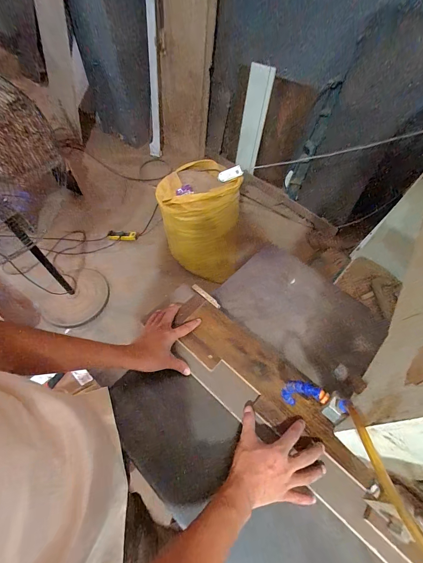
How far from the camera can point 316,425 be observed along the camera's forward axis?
0.490 metres

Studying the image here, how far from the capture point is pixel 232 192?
130.9cm

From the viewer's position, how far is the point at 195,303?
61.1cm

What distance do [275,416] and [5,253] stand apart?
3.972 ft

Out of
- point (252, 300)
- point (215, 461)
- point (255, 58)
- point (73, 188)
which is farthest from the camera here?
point (73, 188)

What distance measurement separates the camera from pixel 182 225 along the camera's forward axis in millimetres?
1414

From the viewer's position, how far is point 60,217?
177.4cm

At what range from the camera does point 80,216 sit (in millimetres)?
1804

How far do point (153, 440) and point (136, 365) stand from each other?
0.502ft

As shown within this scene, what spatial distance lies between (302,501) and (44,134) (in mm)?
1983

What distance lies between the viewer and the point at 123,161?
2.198 meters

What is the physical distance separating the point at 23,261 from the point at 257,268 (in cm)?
151.6

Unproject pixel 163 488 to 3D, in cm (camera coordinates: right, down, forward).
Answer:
(-8.4, 35.9, 46.9)

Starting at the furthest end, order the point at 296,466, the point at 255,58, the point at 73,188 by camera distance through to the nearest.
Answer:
the point at 73,188 > the point at 255,58 > the point at 296,466

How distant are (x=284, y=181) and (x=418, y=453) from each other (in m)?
2.093

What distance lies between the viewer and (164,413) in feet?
1.760

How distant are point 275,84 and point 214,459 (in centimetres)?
203.4

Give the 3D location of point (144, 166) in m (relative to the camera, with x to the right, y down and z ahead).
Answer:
(-0.576, -0.985, 2.326)

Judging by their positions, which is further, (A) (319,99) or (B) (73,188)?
(B) (73,188)

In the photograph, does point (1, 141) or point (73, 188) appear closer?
point (1, 141)

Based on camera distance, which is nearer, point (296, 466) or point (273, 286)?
point (296, 466)

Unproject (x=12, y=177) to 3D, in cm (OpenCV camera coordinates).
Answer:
(-120.8, -63.2, 163.6)

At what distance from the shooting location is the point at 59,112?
193.6cm
